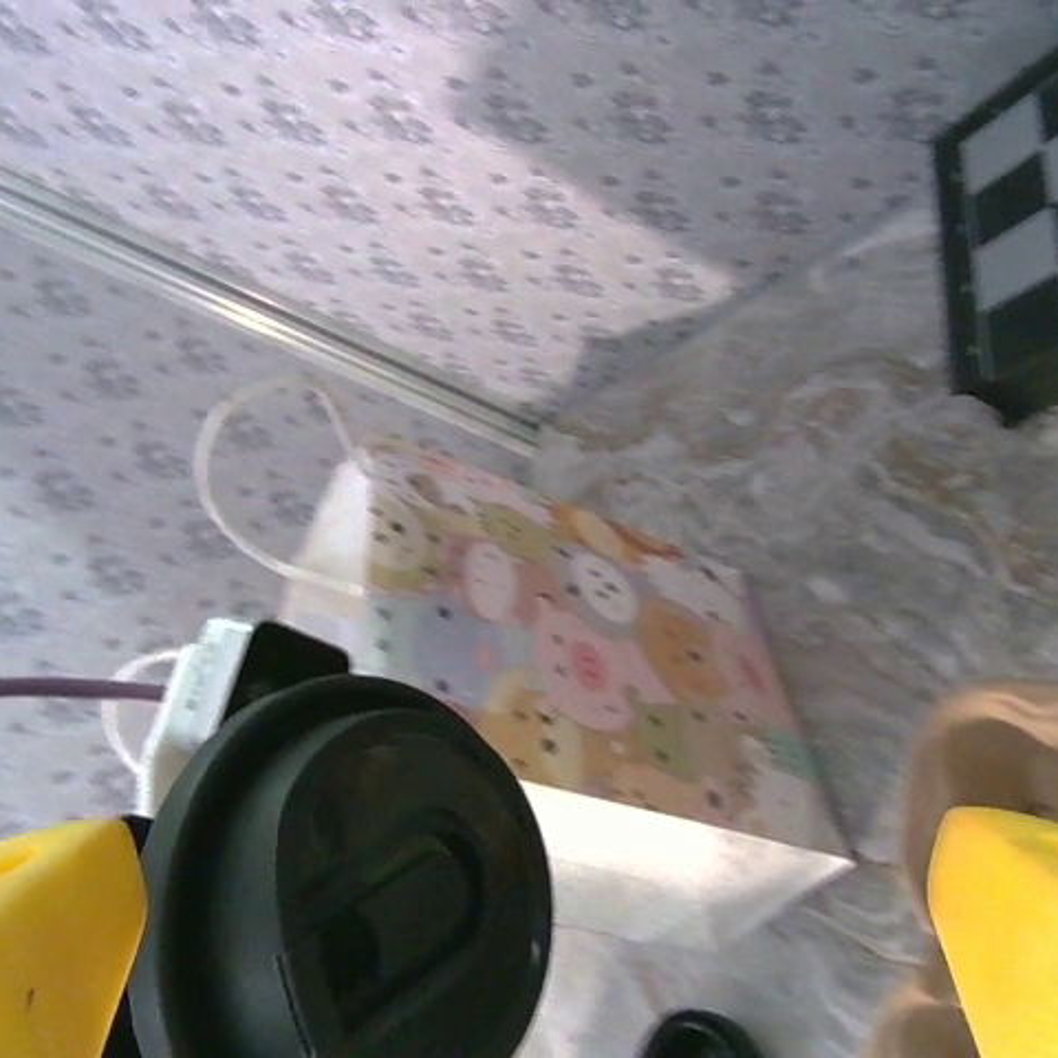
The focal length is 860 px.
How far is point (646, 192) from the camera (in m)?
0.637
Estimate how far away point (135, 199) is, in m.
0.770
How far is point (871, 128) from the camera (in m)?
0.543
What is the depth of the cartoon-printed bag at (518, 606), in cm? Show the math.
Actual span ≈ 32.0 cm
Opposite edges: (371, 445), (789, 902)
Span in the image = √((789 - 371)² + (902 - 445)²) = 619 px
Depth = focal length · actual span / span in the image = 860 · 32.0 / 619 = 44.5 cm
